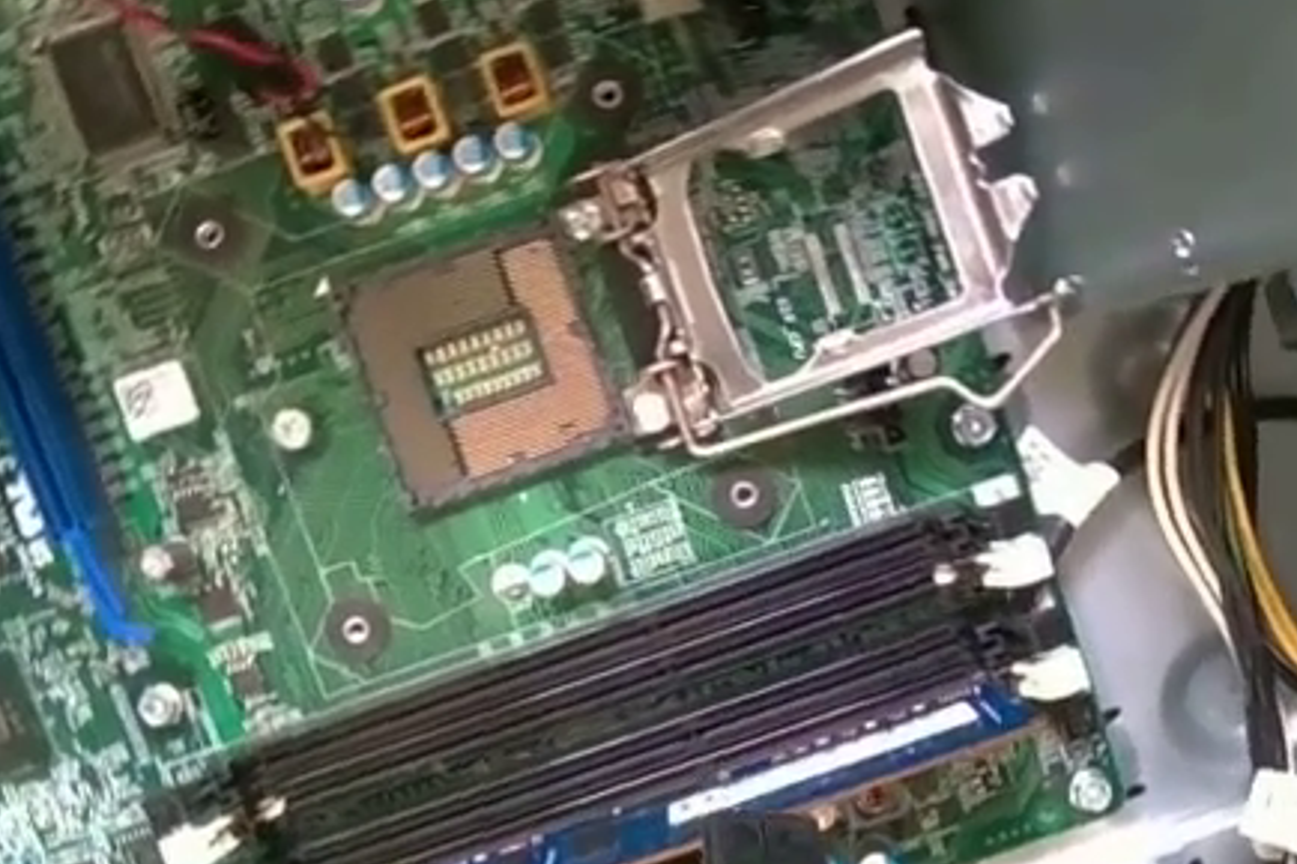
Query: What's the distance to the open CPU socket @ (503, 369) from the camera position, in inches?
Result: 8 in
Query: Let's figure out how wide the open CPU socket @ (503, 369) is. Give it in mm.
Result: 38 mm
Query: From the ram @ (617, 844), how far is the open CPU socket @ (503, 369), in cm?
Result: 8 cm
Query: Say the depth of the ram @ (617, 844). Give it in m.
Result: 0.19 m
